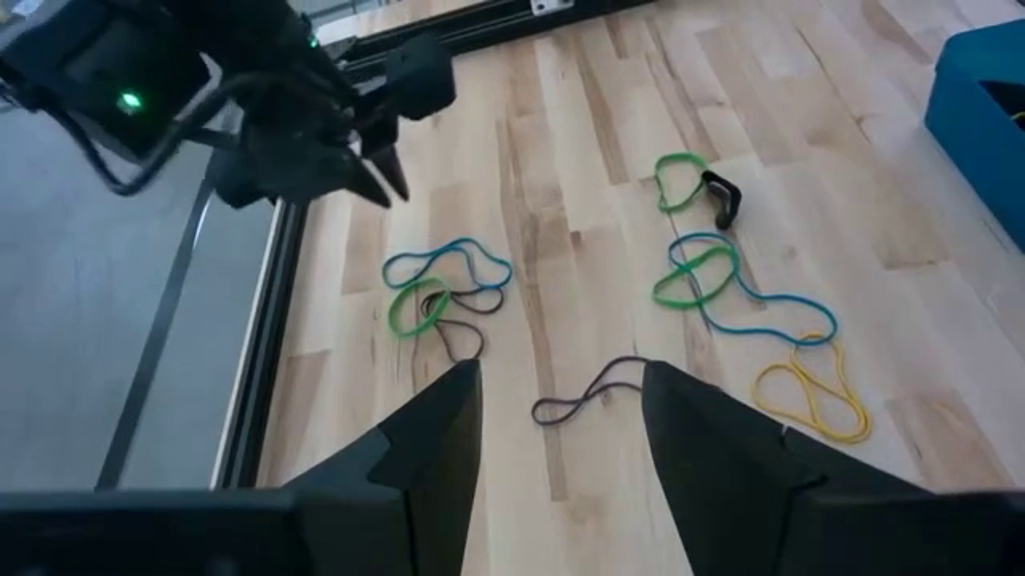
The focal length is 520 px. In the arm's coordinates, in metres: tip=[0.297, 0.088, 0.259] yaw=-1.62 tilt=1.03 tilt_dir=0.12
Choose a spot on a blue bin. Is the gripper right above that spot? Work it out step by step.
Blue bin: pixel (977, 101)
Going straight down, the gripper lands: below the picture
Offset right in the picture ≈ 0.274 m
Offset up in the picture ≈ 0.280 m
Picture right, in the arm's axes = (cos(yaw), sin(yaw)) = (cos(-1.62), sin(-1.62)) = (-0.049, -0.999)
Picture up, in the arm's axes = (-sin(yaw), cos(yaw)) = (0.999, -0.049)
Move = offset right * picture right + offset up * picture up = 0.274 * (-0.049, -0.999) + 0.280 * (0.999, -0.049) = (0.266, -0.287) m
Target = tip + move = (0.297, 0.088) + (0.266, -0.287) = (0.563, -0.199) m
Length of the move = sqrt(0.266^2 + (-0.287)^2) = 0.391 m
Lined up (within 0.02 m)? 0.391 >= 0.02, so no
